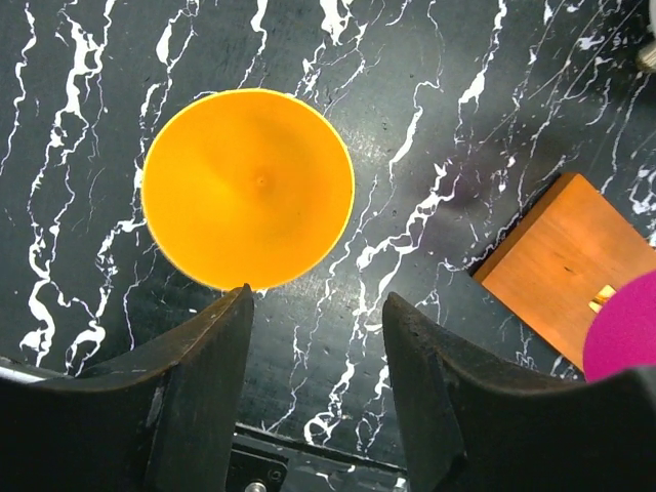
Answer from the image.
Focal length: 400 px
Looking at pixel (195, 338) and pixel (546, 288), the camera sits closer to pixel (195, 338).
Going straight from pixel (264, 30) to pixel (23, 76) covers 182 mm.
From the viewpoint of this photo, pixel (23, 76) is 293 mm away.
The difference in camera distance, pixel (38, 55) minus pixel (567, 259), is -46 mm.
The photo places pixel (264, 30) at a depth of 300 mm.
